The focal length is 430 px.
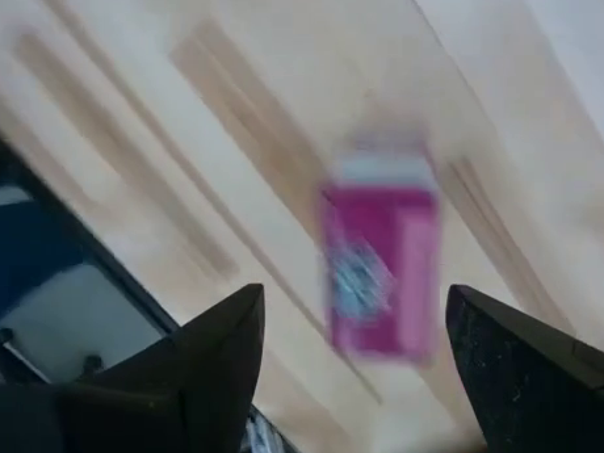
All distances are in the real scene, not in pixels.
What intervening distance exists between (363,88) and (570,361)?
21.3 cm

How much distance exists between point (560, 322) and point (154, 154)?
0.995 feet

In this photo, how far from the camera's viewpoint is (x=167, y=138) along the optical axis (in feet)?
0.956

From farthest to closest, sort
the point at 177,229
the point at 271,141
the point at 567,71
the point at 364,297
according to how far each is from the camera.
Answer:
the point at 177,229
the point at 271,141
the point at 567,71
the point at 364,297

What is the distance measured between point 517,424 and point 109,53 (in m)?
0.296

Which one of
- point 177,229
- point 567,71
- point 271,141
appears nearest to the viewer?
point 567,71

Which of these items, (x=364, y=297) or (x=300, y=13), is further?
(x=300, y=13)

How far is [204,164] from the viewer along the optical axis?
294 millimetres

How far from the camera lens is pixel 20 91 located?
299 mm

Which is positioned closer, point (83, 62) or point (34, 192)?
point (83, 62)

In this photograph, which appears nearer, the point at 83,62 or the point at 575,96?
the point at 575,96

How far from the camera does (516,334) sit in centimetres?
7.5

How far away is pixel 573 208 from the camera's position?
25.1cm

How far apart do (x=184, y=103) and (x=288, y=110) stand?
69mm

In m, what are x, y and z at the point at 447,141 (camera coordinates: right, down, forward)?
(0.087, -0.051, 0.252)

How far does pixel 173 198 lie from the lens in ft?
1.018

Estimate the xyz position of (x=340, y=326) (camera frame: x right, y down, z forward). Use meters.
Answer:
(0.015, 0.040, 0.168)

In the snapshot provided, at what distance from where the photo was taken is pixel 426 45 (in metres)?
0.233

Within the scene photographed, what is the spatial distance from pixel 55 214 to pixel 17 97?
87mm

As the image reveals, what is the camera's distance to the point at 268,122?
272 millimetres

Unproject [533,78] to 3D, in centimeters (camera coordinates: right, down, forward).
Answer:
(12.7, -8.2, 22.8)

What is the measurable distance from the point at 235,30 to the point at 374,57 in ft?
0.275

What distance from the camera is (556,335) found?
7.5cm
